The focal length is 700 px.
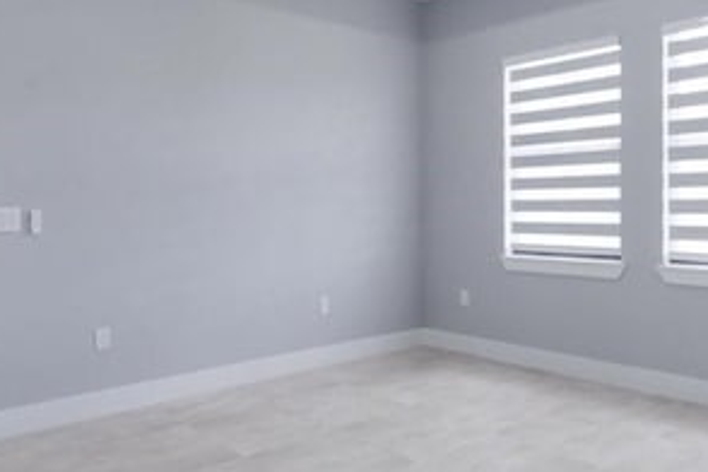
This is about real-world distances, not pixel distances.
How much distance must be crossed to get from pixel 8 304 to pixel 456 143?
139 inches

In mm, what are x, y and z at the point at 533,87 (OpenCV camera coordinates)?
(1314, -1101, 5163)

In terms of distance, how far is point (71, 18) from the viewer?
3.87 metres

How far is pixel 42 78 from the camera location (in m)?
3.77

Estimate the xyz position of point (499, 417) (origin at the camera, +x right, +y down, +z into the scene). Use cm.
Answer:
(82, 102, 405)

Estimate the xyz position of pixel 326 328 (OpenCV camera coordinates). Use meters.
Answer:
(-0.22, 0.69, 5.30)

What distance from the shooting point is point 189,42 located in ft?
14.5

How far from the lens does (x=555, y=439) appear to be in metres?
3.70

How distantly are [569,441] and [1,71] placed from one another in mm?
3534

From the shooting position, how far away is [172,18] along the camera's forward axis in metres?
4.32

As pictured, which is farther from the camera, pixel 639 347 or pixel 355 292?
pixel 355 292

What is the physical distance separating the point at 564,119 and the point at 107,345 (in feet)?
11.2

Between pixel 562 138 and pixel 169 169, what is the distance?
2.73 m

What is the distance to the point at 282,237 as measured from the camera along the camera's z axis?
500cm

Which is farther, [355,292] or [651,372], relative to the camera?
[355,292]

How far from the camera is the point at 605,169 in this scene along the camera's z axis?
478 cm

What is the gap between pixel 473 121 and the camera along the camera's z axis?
556 cm

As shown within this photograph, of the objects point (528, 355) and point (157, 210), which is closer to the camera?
point (157, 210)

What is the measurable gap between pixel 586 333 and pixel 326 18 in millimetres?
2947

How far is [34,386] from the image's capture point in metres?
3.78

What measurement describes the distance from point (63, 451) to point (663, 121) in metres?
3.93
